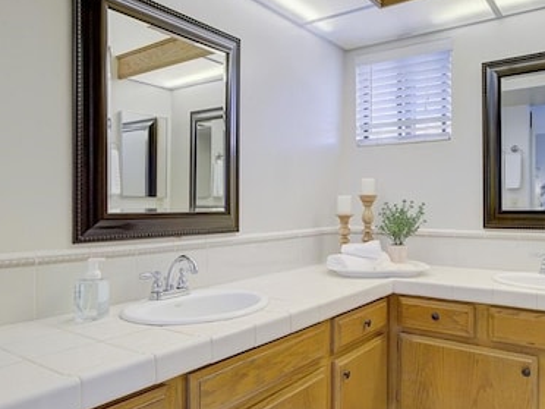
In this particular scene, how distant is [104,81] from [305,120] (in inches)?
50.1

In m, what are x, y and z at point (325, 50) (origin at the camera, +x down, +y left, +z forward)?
(-0.98, -0.35, 2.76)

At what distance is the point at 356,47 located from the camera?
9.37 ft

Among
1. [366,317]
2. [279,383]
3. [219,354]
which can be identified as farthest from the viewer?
[366,317]

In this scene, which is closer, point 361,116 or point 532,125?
point 532,125

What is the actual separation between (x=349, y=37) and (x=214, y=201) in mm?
1431

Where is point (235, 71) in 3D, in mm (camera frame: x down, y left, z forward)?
(-635, 169, 2119)

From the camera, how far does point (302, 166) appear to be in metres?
2.58

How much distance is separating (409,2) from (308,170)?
41.6 inches

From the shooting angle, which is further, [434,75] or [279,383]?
[434,75]

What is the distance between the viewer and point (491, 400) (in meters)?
1.83

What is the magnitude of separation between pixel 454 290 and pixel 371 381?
1.86ft

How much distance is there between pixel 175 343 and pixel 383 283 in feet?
3.87

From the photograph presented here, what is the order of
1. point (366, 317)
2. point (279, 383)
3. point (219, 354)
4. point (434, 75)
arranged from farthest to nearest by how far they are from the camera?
point (434, 75), point (366, 317), point (279, 383), point (219, 354)

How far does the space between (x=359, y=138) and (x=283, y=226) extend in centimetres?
87

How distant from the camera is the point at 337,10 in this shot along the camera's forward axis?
2.34 metres

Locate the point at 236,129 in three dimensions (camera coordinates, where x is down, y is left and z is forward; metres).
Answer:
(-0.36, 0.16, 2.14)

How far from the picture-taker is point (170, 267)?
1.78m

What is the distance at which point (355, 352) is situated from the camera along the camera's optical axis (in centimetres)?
186

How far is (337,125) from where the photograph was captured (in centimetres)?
288

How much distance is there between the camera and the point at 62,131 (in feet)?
5.00

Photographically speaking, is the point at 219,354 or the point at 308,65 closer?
the point at 219,354

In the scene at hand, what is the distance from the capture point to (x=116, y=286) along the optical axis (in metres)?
1.66
